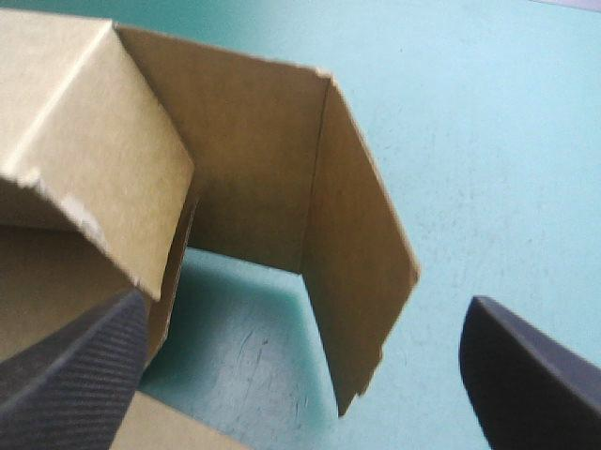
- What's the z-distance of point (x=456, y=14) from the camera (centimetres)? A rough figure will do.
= 57
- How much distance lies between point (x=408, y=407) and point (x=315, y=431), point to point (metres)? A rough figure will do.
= 0.07
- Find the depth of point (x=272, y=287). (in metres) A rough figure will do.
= 0.36
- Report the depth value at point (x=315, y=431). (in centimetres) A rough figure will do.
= 31
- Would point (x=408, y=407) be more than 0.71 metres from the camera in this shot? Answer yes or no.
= no
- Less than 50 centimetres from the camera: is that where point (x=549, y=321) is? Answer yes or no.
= yes
